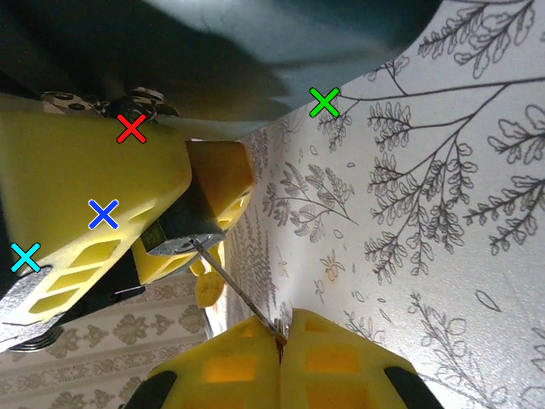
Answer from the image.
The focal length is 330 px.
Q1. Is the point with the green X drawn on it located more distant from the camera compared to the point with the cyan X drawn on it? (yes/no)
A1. Yes.

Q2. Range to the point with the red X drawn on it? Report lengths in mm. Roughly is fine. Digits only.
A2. 76

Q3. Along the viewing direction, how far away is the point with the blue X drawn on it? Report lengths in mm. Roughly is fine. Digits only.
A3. 70

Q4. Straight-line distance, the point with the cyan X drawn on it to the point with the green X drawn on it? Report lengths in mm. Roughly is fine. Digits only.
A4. 104

